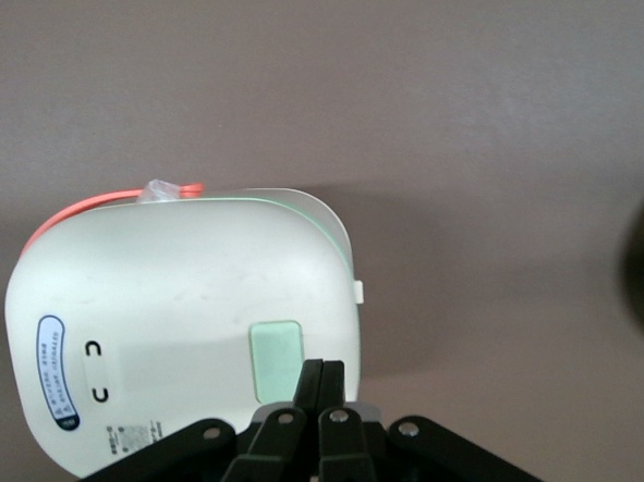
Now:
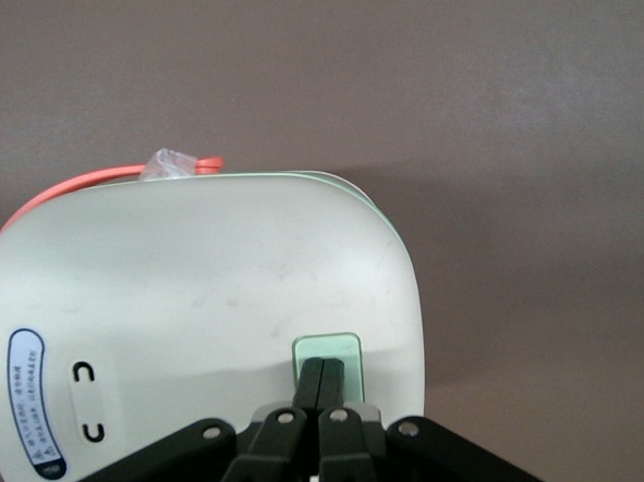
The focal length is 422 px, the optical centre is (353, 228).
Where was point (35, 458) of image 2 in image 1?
[56, 414]
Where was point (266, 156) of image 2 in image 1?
[248, 174]
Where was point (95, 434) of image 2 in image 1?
[101, 396]
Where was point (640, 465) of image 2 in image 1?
[578, 446]
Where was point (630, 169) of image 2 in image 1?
[564, 186]
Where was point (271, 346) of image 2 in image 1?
[233, 330]
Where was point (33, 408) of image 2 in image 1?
[55, 375]
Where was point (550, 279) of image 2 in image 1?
[496, 281]
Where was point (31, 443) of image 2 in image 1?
[53, 402]
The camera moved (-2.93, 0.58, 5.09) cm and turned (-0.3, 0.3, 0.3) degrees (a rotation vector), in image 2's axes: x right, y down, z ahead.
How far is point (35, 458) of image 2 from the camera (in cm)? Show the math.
Same point in image 1: (56, 414)
Lens distortion: small
Without the rotation = (56, 414) rotated by (0.3, -0.3, -0.3) degrees = (54, 414)
Disparity in y = 414 - 458 = -44 px
Pixels from centre = 414 - 228 = 186 px
Depth = (focal length * move down - pixels from centre * move ahead) / disparity = (422 * 0.58 - 186 * 5.09) / (-44) = (244.76 - 946.74) / (-44) = -701.98 / (-44) = 16.0 cm
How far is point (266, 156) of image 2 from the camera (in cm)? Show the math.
Same point in image 1: (248, 174)
Lens distortion: small
Without the rotation = (248, 174) rotated by (0.3, -0.3, -0.3) degrees = (245, 172)
Disparity in x = 245 - 266 = -21 px
Pixels from centre = 245 - 353 = -108 px
Depth = (focal length * move right - pixels from centre * move ahead) / disparity = (422 * (-2.93) - (-108) * 5.09) / (-21) = (-1236.46 - (-549.72)) / (-21) = -686.74 / (-21) = 32.7 cm
